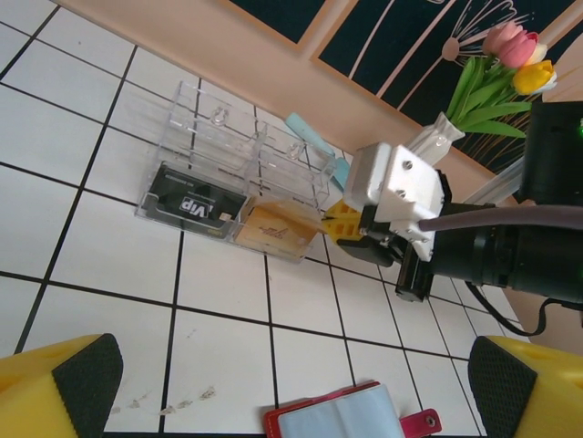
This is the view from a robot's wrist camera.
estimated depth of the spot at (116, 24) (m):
0.535
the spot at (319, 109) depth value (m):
0.680
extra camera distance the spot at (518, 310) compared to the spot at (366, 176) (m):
0.542
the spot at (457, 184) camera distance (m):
0.881
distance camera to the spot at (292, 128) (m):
0.635
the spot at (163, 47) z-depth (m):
0.561
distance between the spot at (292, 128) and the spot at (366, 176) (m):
0.438
